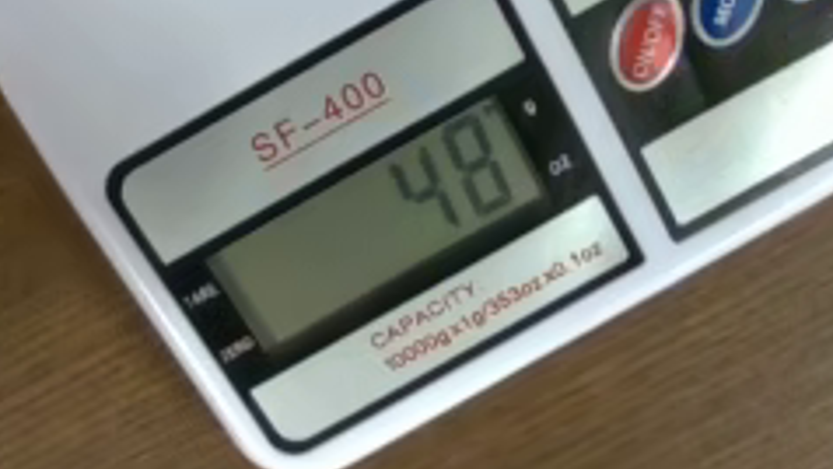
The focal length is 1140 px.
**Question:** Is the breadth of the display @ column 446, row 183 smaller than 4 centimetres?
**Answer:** yes

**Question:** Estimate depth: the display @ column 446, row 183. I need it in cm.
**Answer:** approximately 18.0 centimetres

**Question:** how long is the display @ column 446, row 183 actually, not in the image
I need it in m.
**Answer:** approximately 0.052 metres

